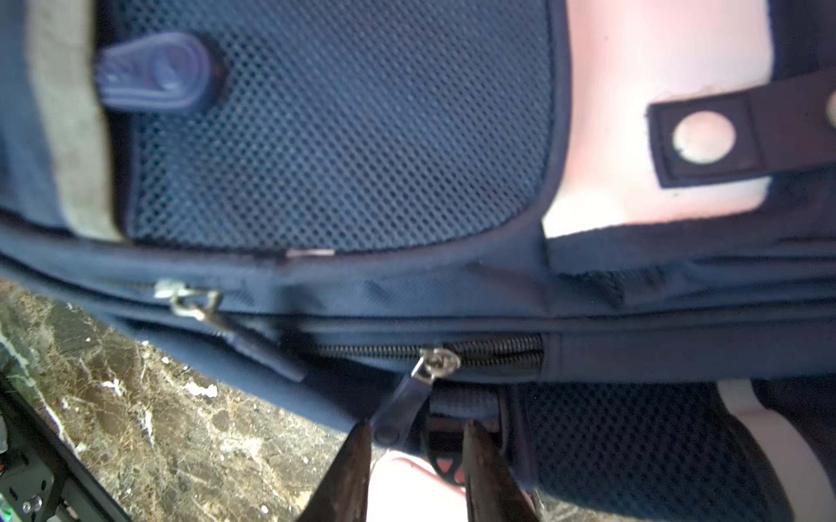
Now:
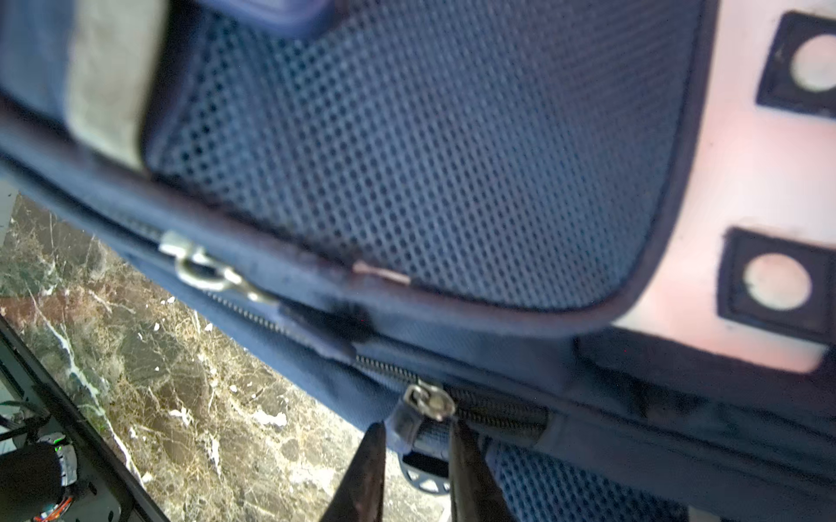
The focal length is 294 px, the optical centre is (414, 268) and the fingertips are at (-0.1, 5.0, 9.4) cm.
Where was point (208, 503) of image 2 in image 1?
[142, 471]
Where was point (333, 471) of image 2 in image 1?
[261, 441]
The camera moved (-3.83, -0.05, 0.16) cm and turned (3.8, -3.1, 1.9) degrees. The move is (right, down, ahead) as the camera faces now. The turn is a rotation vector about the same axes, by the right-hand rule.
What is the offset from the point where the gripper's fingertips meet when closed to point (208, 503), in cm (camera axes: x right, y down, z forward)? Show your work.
Same point in image 1: (142, 471)
Lens distortion: small
Corrected for the turn = (142, 471) rotated by (-3.8, 3.1, -1.9) degrees = (165, 499)
Disparity in x = 165 - 208 = -43 px
Pixels from centre = 165 - 414 = -249 px
Depth = (focal length * move right - pixels from centre * move ahead) / disparity = (294 * (-3.83) - (-249) * 0.16) / (-43) = (-1126.02 - (-39.84)) / (-43) = -1086.18 / (-43) = 25.3 cm
Right of the camera ~ -17.9 cm
Down from the camera ~ 19.0 cm
Offset = (right, down, depth) - fingertips = (-17.9, 19.0, 25.3) - (-0.1, 5.0, 9.4) = (-17.8, 14.0, 15.9) cm
Is that point where the fingertips would close? no
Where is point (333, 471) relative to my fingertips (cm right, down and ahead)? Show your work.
Same point in image 1: (261, 441)
Lens distortion: small
Corrected for the turn = (261, 441) rotated by (-3.8, 3.1, -1.9) degrees = (281, 468)
Disparity in x = 281 - 333 = -52 px
Pixels from centre = 281 - 414 = -133 px
Depth = (focal length * move right - pixels from centre * move ahead) / disparity = (294 * (-3.83) - (-133) * 0.16) / (-52) = (-1126.02 - (-21.28)) / (-52) = -1104.74 / (-52) = 21.2 cm
Right of the camera ~ -5.9 cm
Down from the camera ~ 13.7 cm
Offset = (right, down, depth) - fingertips = (-5.9, 13.7, 21.2) - (-0.1, 5.0, 9.4) = (-5.8, 8.7, 11.8) cm
Is that point where the fingertips would close? no
